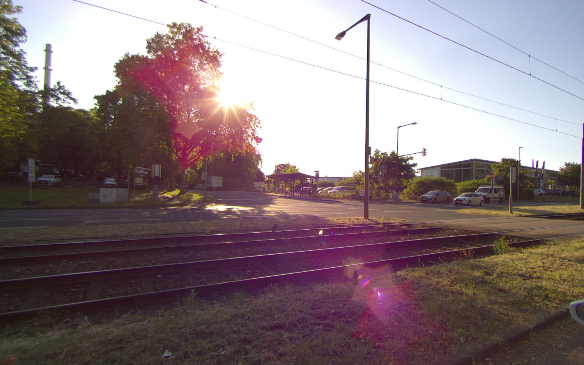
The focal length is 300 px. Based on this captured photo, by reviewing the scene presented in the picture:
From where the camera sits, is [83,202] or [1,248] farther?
[83,202]

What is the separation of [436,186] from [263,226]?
44.3 metres

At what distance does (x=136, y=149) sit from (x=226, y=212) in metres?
21.5

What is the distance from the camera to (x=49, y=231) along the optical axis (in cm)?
822

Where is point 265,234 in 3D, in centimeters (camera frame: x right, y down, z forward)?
(-97, 160, 1002)

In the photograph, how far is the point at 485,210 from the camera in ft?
68.5

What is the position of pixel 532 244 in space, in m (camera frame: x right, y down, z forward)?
(6.30, 1.52, 7.90)

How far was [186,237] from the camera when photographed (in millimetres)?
8745

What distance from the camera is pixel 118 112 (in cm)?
2675

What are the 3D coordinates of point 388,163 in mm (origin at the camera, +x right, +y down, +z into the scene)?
(13388, -2855, 42637)

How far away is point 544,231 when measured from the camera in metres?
10.6

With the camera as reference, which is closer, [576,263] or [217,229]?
[576,263]

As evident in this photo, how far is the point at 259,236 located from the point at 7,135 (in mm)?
30821

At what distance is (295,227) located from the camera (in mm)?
10790

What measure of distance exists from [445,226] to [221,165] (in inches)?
2776

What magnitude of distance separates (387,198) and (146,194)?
97.0 ft

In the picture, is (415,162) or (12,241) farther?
(415,162)

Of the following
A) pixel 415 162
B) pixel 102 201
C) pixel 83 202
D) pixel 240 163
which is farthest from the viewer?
pixel 240 163

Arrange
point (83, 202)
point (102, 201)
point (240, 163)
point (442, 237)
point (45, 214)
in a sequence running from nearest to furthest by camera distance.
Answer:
point (442, 237), point (45, 214), point (83, 202), point (102, 201), point (240, 163)

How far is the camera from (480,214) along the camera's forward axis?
18400 mm

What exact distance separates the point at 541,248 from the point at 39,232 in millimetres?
12831

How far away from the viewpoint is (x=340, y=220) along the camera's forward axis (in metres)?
13.1

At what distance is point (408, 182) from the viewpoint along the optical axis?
54.5 meters
